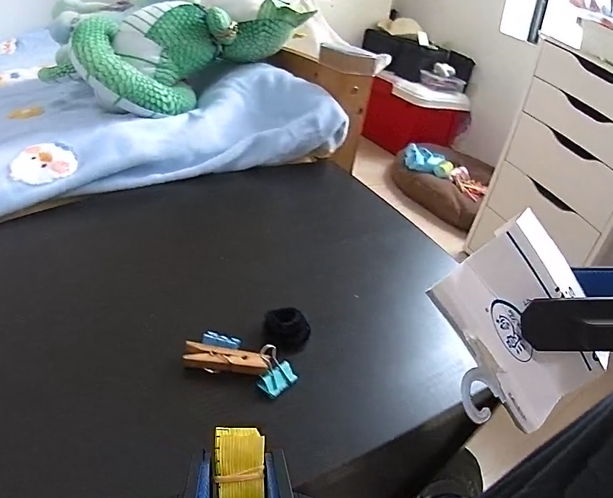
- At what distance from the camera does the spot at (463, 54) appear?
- It's about 66.6 in away.
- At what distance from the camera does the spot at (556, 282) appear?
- It's about 5.6 in away.
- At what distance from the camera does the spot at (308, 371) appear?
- It's about 12.6 in away.
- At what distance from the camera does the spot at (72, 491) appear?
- It's about 8.1 in away.
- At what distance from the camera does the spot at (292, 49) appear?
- It's about 28.7 in away.
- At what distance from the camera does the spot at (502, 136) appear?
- It's about 66.2 in away.
